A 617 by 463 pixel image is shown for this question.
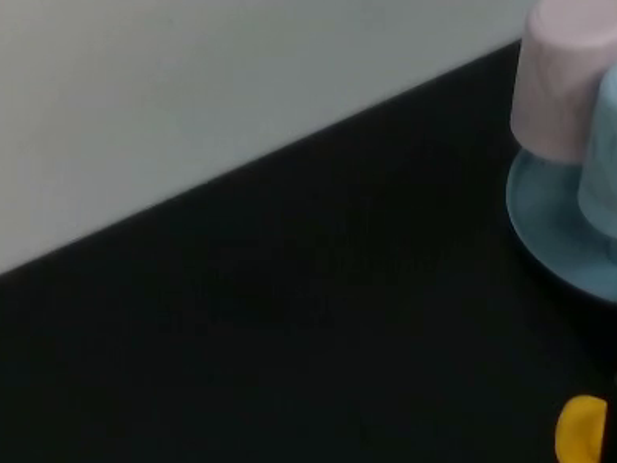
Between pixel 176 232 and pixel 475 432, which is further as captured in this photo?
pixel 176 232

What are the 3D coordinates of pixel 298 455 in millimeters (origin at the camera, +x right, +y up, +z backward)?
(-5, -122, -531)

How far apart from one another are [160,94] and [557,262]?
276mm

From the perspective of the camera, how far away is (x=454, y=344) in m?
0.563

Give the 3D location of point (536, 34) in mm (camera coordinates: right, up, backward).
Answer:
(122, 105, -511)

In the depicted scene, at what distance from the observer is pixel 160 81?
2.062ft

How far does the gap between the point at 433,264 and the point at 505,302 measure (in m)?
0.054

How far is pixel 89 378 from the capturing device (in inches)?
23.44

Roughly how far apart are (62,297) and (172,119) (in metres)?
0.139

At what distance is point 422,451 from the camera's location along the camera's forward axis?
20.43 inches

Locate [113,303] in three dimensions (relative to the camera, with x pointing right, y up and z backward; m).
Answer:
(-0.128, -0.047, -0.635)

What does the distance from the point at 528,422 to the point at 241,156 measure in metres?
0.292

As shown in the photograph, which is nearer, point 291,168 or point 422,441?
point 422,441

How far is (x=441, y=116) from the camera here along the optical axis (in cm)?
70.7

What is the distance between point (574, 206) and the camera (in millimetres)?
610

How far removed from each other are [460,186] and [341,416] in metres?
0.193

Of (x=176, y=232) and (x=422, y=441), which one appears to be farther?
(x=176, y=232)

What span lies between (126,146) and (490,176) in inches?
9.76

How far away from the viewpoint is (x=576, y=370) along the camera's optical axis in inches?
21.15

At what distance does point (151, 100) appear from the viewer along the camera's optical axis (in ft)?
2.081

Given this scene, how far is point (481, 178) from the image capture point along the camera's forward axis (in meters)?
0.656
